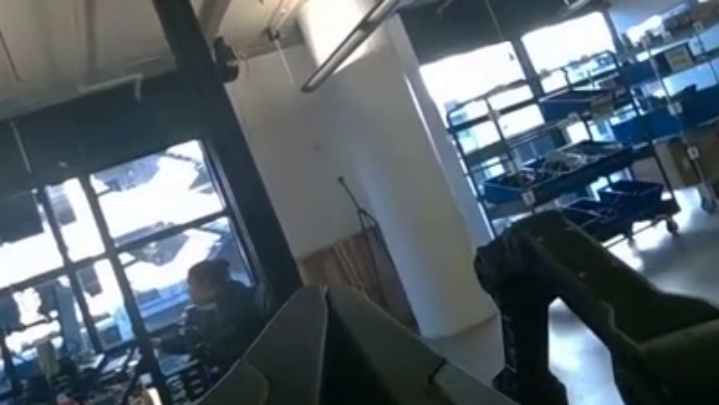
### Which is closer to the camera if you compare pixel x=261, y=109 and pixel x=600, y=18?
pixel x=261, y=109

### Is pixel x=588, y=42 nearer than 3 meters to the camera or not? True or false?
False

### In this picture, how far from the camera is pixel x=205, y=203 (meters)? Digits only.
4.61

### How far into the scene is pixel x=472, y=49, counting from the camera (meters)? Digits only.
5.44

### Can you estimate how far pixel x=472, y=49 is from pixel x=588, y=42 (meters)? Digits only.
1.08

### What depth would a depth sensor at the camera report for pixel x=504, y=53 (meters)? Digits only.
5.48

